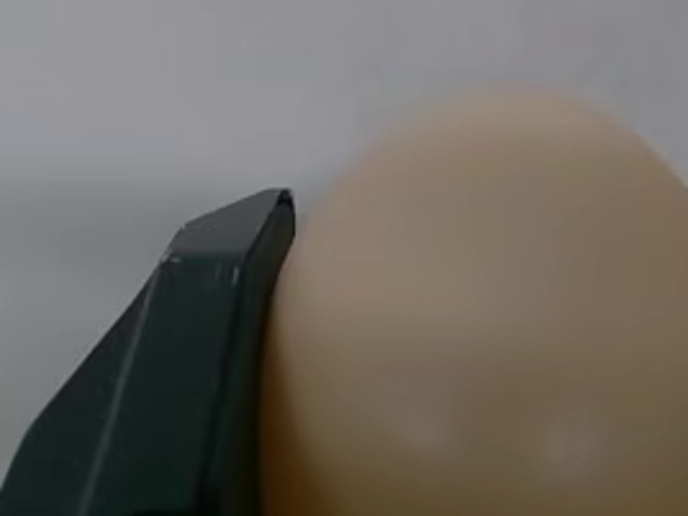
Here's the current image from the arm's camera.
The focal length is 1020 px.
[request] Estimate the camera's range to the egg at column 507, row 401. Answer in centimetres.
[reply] 6.8 centimetres
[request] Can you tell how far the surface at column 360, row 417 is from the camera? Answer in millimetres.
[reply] 71 millimetres
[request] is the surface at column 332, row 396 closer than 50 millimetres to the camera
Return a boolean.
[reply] false
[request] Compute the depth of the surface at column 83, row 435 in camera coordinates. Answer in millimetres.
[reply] 66 millimetres
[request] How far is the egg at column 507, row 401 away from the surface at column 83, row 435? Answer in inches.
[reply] 1.1 inches
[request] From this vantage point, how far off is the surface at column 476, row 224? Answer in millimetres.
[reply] 74 millimetres
